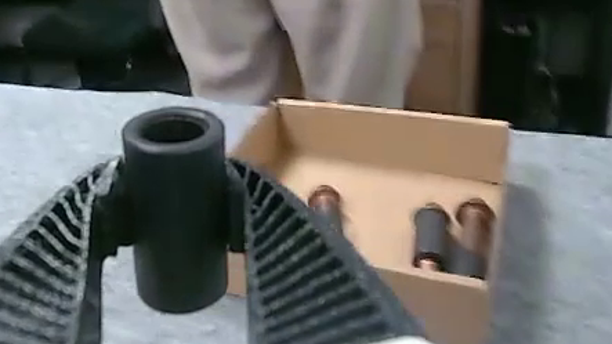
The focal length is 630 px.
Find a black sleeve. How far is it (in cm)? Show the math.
Pixel: (174, 210)
Endpoints: (170, 106), (188, 313)
Span in pixels = √((188 - 170)² + (313 - 106)²) = 208 px
True span ≈ 4.4 cm
Depth = focal length · true span / span in pixels = 630 · 4.4 / 208 = 13.3 cm
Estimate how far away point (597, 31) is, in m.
1.34
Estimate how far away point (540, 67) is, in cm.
140.0
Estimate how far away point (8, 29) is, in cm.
209.1
